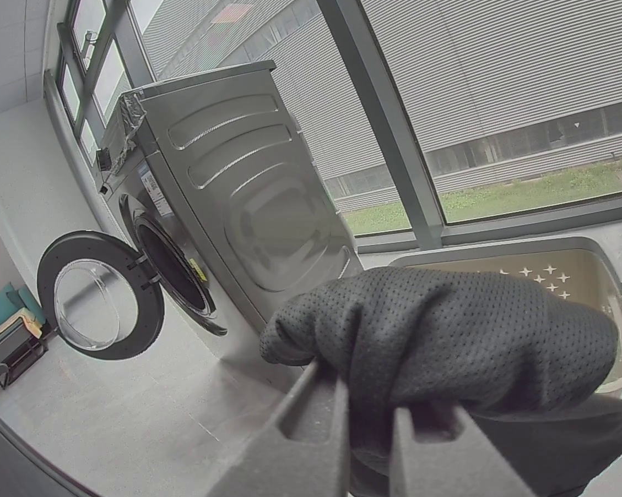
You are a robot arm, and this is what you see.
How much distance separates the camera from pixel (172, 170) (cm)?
48.8
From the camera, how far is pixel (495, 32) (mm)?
568
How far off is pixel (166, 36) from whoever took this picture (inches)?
51.9
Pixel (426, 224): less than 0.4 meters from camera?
no
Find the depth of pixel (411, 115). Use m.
0.892
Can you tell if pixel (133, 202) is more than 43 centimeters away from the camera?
yes
